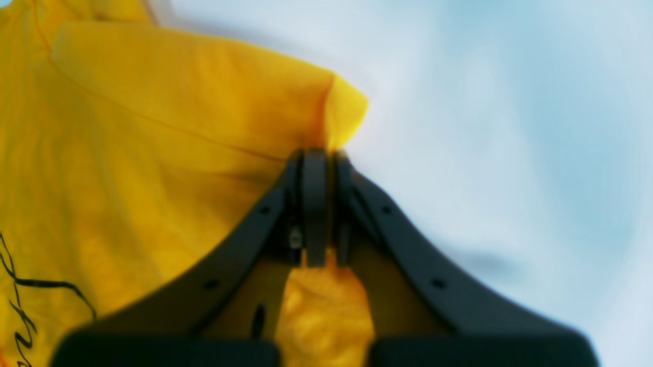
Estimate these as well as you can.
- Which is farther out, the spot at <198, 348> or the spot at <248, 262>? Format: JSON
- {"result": "spot at <248, 262>"}
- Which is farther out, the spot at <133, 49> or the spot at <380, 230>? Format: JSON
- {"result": "spot at <133, 49>"}
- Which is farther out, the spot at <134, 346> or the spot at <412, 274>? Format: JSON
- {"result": "spot at <412, 274>"}
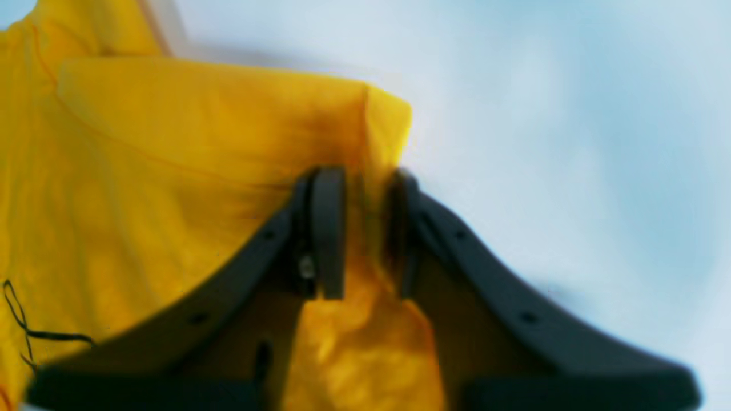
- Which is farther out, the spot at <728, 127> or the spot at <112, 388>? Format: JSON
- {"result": "spot at <728, 127>"}
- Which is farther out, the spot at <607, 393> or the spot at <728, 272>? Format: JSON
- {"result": "spot at <728, 272>"}
